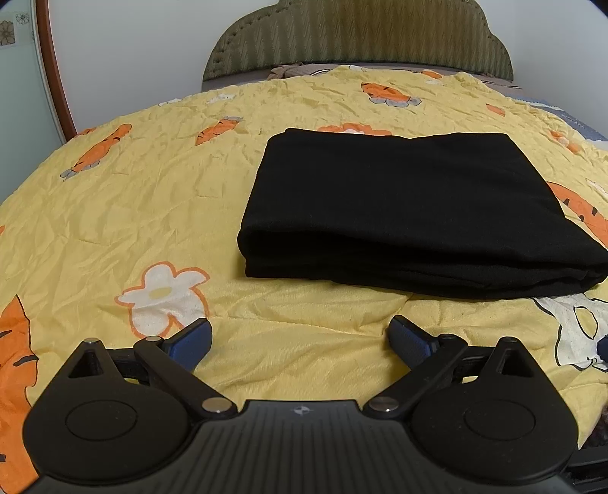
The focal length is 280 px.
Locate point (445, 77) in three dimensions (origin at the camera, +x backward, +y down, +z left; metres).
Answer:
(-0.777, -0.625, -0.509)

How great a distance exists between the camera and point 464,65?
4.335ft

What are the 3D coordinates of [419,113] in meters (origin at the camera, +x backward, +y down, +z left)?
(-0.408, -0.235, -0.197)

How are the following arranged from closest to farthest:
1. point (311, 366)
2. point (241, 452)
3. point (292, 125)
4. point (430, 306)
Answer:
1. point (241, 452)
2. point (311, 366)
3. point (430, 306)
4. point (292, 125)

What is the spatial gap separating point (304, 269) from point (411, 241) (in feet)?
0.207

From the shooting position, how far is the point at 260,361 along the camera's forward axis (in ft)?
0.434

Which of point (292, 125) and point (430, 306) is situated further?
point (292, 125)

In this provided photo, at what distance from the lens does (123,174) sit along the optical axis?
1.007 feet

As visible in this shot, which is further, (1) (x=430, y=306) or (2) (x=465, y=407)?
(1) (x=430, y=306)

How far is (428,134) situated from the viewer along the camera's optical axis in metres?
0.339

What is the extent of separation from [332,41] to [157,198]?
1330 millimetres

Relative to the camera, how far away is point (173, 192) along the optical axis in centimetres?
26.3

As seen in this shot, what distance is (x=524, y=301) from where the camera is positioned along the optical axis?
0.141 metres

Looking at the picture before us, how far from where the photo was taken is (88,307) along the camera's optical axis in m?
0.155

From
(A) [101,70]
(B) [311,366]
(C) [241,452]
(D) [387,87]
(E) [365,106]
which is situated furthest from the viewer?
(A) [101,70]

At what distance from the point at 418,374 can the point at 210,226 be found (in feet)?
0.625

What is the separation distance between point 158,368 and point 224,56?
1.378 meters

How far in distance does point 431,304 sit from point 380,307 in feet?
0.104

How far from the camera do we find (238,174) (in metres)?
0.279

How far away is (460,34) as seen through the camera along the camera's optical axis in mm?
1162

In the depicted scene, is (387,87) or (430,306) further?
(387,87)

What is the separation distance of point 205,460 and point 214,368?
9.4 cm

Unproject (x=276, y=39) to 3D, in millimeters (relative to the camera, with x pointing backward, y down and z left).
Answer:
(-1044, -991, 121)
